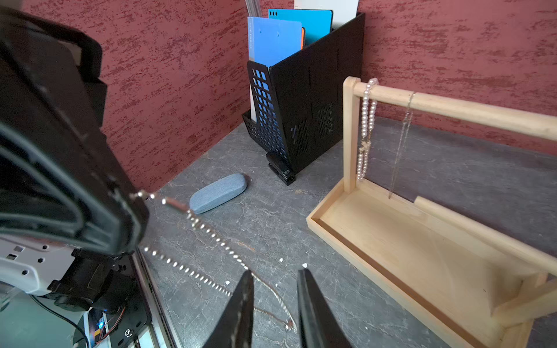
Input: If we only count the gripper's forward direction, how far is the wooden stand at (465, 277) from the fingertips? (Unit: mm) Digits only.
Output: 144
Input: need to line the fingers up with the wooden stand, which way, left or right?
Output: right
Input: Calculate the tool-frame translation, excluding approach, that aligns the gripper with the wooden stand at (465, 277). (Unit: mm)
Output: 297 to the right, 189 down
